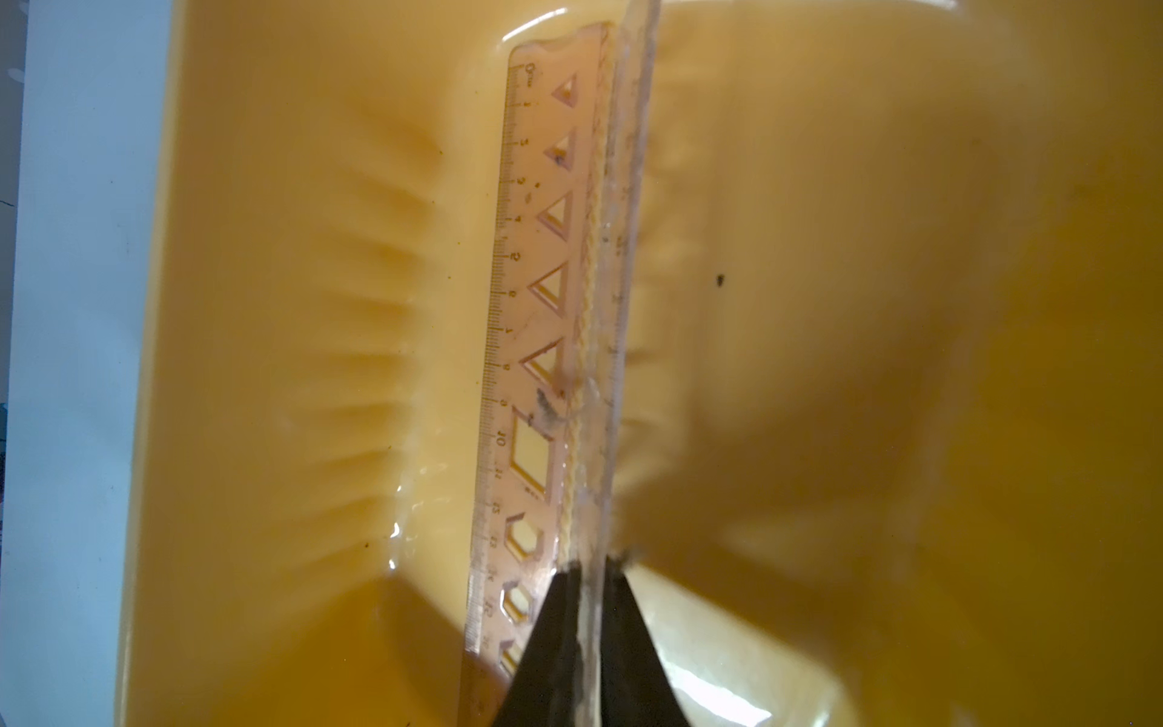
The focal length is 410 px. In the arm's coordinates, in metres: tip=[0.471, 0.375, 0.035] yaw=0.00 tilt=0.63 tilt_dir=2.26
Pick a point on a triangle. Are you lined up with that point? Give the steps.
Triangle: pixel (555, 218)
Where the gripper would land if lowered straight down: (583, 593)
Error right in the image ~ -0.012 m
Error up in the image ~ 0.085 m
Image right, in the arm's axes = (cos(yaw), sin(yaw)) = (cos(0.00), sin(0.00)) = (1.000, 0.000)
Image up, in the arm's axes = (-sin(yaw), cos(yaw)) = (0.000, 1.000)
Move = error right * image right + error up * image up = -0.012 * (1.000, 0.000) + 0.085 * (0.000, 1.000) = (-0.012, 0.085) m
Goal = tip + move = (0.471, 0.375) + (-0.012, 0.085) = (0.459, 0.460) m
Distance to move = sqrt((-0.012)**2 + 0.085**2) = 0.086 m
Lined up (within 0.02 m)? 0.086 >= 0.02, so no
